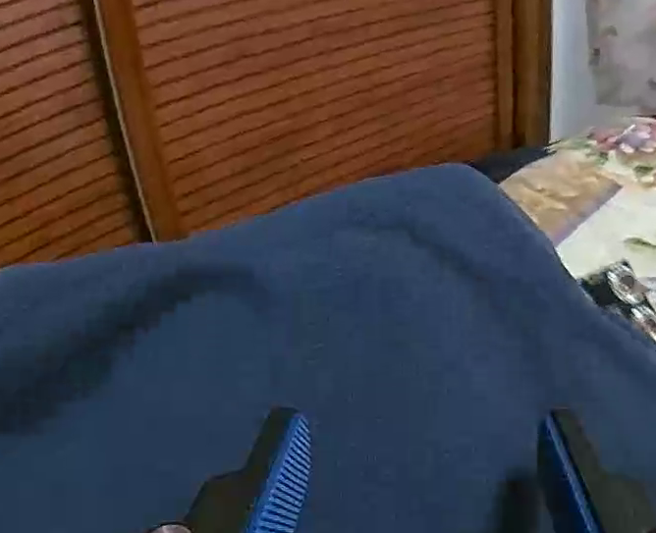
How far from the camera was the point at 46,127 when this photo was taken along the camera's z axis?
64.6 centimetres

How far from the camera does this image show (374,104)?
3.008 ft

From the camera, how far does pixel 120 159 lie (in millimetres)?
722

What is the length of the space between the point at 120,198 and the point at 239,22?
0.26 meters

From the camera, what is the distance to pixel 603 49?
5.632 ft

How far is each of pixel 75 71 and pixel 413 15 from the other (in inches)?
20.51

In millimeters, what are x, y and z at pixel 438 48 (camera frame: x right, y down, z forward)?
(173, -359, 952)

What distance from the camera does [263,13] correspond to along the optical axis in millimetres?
743

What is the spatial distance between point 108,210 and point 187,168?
11.4 cm

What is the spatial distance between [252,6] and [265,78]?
99mm

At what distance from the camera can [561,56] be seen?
6.102 ft

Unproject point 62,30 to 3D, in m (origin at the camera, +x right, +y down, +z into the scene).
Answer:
(-0.309, -0.262, 0.613)

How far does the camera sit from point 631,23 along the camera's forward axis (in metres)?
1.59

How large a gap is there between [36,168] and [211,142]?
0.23 metres

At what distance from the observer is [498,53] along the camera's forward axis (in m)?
1.04

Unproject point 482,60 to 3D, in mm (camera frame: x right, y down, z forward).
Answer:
(267, -370, 1026)

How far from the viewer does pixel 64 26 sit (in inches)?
24.12

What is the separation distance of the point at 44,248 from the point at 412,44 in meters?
0.62
